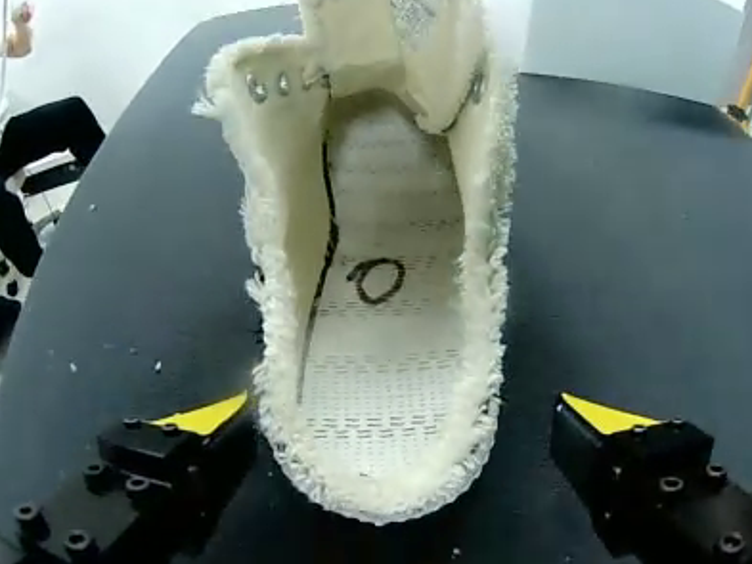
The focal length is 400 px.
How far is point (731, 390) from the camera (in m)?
0.140
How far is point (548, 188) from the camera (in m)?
0.229
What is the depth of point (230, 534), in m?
0.105
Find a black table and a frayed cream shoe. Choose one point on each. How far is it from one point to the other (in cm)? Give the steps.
Black table: at (653, 245), depth ≈ 20.1 cm
Frayed cream shoe: at (377, 190), depth ≈ 20.5 cm
Gap in the image plane ≈ 15.8 cm
Depth gap = 20.5 - 20.1 = 0.4 cm
Distance = √(gap in the image plane² + depth gap²) = √(15.8² + 0.4²) = 15.8 cm
